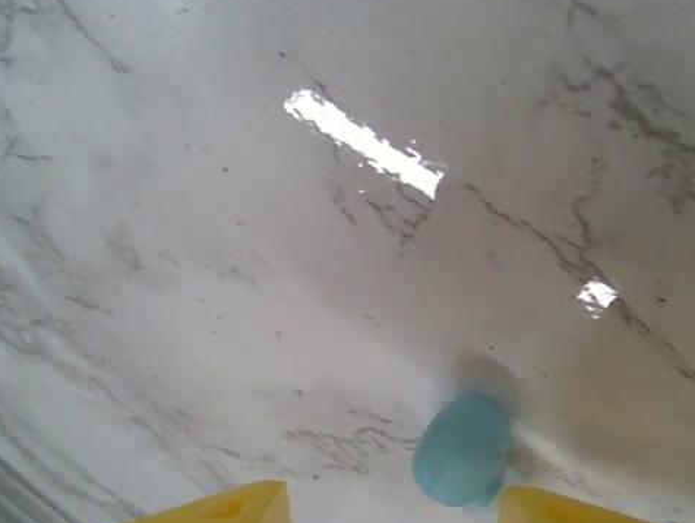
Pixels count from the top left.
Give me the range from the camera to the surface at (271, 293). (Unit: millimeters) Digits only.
117
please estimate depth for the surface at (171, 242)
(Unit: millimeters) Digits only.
125
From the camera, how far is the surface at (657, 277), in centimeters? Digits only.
7.5
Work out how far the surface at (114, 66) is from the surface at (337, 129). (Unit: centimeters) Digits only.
4.8
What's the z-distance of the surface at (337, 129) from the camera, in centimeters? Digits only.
9.1
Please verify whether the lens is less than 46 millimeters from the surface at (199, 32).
No
